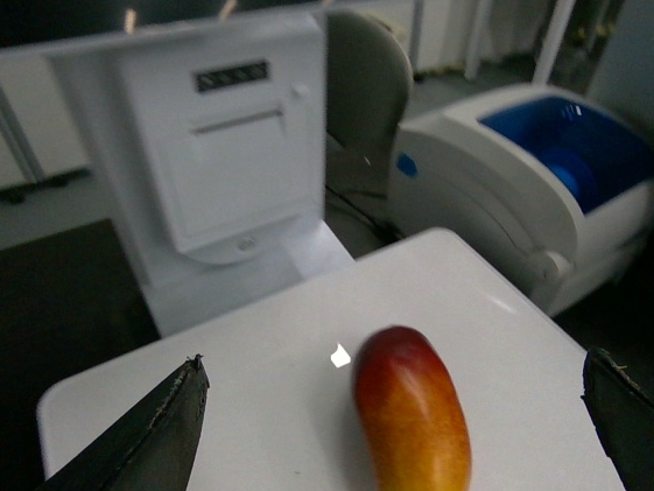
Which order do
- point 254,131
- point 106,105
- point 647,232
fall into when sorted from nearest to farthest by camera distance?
point 106,105 < point 254,131 < point 647,232

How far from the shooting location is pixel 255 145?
13.18 inches

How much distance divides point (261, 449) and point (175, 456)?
229 mm

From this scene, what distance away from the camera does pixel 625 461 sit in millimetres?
82

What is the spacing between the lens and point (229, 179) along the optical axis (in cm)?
34.0

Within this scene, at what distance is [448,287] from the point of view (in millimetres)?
393

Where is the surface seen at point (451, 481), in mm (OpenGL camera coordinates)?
(64, -121, -234)

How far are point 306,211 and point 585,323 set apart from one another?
0.312m

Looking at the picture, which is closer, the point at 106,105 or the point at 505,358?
the point at 106,105

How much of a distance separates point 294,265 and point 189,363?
0.341m

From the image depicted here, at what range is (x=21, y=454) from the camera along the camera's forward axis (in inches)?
14.28

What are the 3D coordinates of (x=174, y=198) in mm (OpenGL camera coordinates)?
(-104, 32, -328)

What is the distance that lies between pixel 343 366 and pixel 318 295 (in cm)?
7.0

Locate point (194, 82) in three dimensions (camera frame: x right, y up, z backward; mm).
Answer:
(-80, 99, -290)

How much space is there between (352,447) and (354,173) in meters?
0.414

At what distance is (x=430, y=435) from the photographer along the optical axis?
0.241 m

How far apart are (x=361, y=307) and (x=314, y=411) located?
97 millimetres

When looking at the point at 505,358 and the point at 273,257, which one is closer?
the point at 505,358

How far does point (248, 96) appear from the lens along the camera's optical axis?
12.27 inches

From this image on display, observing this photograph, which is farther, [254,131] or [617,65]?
[617,65]

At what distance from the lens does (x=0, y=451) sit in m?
0.363

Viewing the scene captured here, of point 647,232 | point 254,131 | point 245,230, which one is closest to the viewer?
point 254,131

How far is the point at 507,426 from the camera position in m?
0.304
